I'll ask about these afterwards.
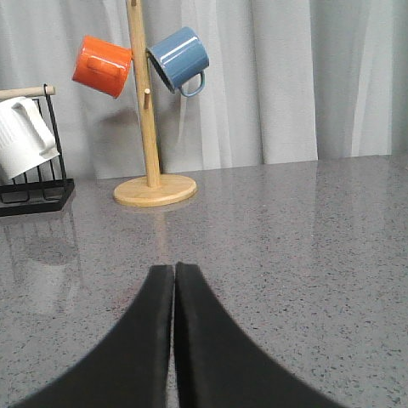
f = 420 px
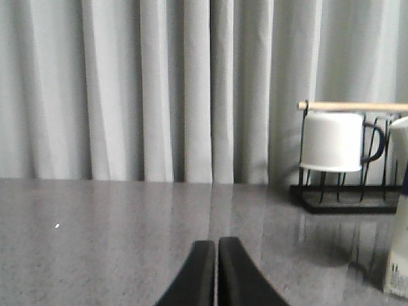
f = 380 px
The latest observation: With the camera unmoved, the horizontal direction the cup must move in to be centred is left.
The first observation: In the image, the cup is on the left.
